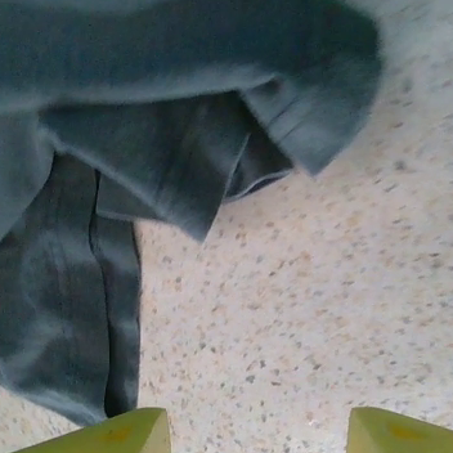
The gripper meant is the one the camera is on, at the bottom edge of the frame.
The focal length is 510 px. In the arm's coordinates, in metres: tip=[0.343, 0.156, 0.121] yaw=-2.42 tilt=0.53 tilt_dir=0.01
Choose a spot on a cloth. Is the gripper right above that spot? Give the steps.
Cloth: at (46, 92)
Spot straight below the gripper: (374, 302)
Gap right in the picture: about -0.107 m
Gap up in the picture: about 0.080 m
Picture right, in the arm's axes = (cos(yaw), sin(yaw)) = (cos(-2.42), sin(-2.42)) = (-0.751, -0.661)
Picture up, in the arm's axes = (-sin(yaw), cos(yaw)) = (0.661, -0.751)
Move = gap right * picture right + gap up * picture up = -0.107 * (-0.751, -0.661) + 0.080 * (0.661, -0.751) = (0.133, 0.011) m
Target = tip + move = (0.343, 0.156) + (0.133, 0.011) = (0.476, 0.167) m
Distance to move = sqrt(0.133^2 + 0.011^2) = 0.133 m
Lined up (within 0.02 m)? 0.133 >= 0.02, so no
